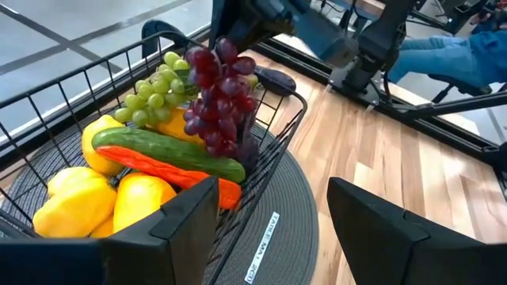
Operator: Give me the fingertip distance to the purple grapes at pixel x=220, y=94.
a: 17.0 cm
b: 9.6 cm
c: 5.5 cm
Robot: a
